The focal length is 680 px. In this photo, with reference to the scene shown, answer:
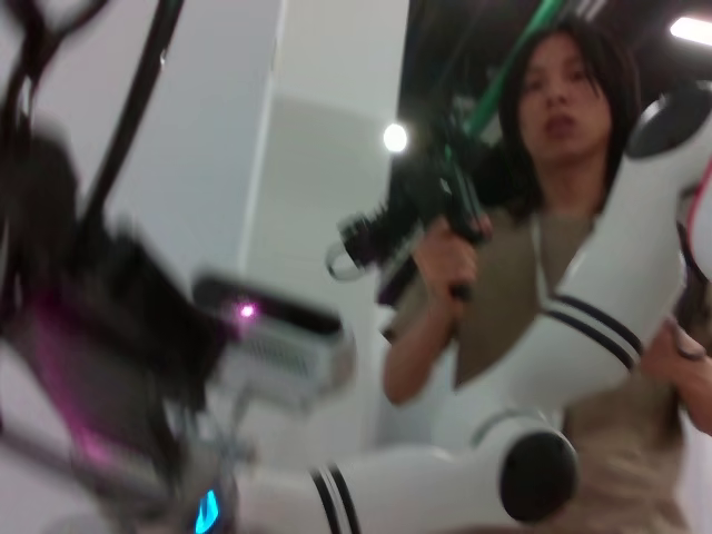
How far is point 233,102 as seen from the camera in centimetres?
80.3

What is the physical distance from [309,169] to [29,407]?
1270 millimetres

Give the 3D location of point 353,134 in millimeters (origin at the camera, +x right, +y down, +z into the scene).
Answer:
(13, -386, 1922)

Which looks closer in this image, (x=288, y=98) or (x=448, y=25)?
(x=288, y=98)

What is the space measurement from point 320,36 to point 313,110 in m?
0.247

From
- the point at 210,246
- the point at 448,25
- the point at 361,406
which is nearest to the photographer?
the point at 210,246

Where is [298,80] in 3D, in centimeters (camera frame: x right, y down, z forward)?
(-14.2, -53.8, 192.9)

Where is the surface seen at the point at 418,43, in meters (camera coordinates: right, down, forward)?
(0.436, -1.407, 4.235)

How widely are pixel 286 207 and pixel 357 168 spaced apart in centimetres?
24.0

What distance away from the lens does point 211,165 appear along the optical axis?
776mm

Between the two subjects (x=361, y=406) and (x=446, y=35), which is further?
(x=446, y=35)

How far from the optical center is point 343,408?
5.124 feet

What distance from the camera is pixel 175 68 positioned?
0.798 meters

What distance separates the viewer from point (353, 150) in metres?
1.906

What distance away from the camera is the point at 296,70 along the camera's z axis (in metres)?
1.937

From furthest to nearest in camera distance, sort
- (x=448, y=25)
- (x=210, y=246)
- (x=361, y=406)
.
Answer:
(x=448, y=25), (x=361, y=406), (x=210, y=246)

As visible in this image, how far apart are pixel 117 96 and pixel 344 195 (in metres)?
1.112

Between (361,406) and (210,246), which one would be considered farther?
(361,406)

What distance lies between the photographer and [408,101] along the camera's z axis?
15.577ft

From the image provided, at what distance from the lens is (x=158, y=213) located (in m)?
0.750

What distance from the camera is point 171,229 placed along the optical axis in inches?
29.43

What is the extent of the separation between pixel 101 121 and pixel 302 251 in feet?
3.396

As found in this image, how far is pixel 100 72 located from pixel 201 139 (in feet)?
0.444
